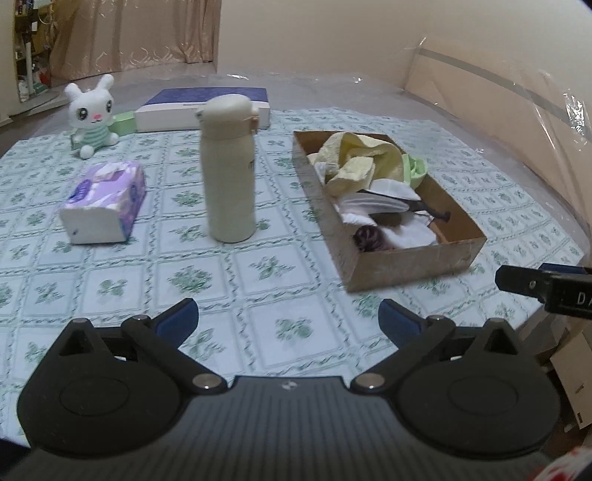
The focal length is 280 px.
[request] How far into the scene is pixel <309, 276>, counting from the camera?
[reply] 32.9 cm, roughly.
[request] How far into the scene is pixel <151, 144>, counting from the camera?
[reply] 55.2 cm, roughly.
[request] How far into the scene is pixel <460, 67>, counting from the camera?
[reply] 112.9 cm, roughly.
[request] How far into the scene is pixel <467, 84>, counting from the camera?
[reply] 112.0 cm, roughly.
